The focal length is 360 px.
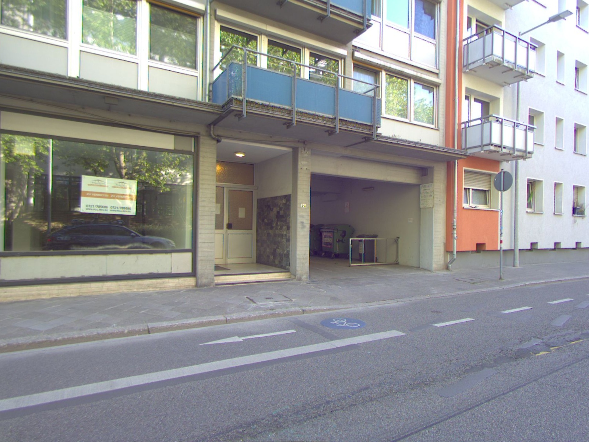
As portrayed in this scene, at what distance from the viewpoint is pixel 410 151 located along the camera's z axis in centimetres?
1105

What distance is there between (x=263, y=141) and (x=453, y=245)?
24.5 ft

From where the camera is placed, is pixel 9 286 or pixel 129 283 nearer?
pixel 9 286

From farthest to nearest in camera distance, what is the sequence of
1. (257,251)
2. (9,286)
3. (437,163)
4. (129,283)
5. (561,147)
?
(561,147) → (437,163) → (257,251) → (129,283) → (9,286)

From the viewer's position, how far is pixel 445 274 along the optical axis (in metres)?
11.0

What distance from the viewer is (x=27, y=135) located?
6.98m

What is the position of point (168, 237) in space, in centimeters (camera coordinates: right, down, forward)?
(-359, 44, 1033)

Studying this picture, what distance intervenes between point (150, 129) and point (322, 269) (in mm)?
5921

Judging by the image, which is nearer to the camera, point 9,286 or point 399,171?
point 9,286

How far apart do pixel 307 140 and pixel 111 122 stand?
4.64 m

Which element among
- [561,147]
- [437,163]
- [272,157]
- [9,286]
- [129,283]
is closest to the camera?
[9,286]

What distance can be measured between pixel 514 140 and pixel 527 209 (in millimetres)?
3904

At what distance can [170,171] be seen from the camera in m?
9.89

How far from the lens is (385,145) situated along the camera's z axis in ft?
33.5

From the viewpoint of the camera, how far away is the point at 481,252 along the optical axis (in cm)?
1353

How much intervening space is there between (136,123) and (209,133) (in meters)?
1.51

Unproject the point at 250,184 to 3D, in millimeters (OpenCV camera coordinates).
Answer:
(-1396, -1096, 11456)

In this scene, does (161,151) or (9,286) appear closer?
(9,286)

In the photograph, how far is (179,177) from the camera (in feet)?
29.6

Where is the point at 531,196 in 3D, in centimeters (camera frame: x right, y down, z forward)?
(1011, -101, 1545)

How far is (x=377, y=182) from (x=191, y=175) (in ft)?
27.9

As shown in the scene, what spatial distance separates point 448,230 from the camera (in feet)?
40.1

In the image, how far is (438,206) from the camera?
1225 cm
